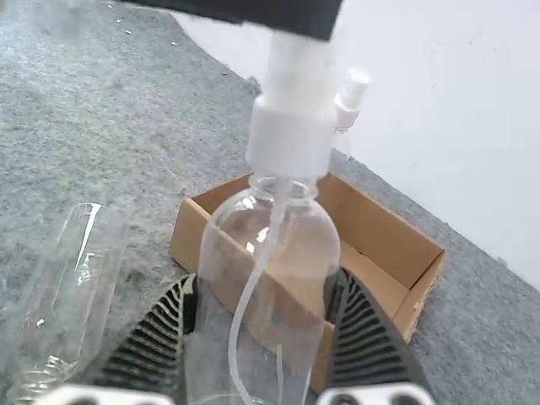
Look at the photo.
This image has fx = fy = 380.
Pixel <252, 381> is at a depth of 0.13 metres.
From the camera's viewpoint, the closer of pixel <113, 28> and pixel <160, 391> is pixel <160, 391>.
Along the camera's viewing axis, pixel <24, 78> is 0.39 metres out.
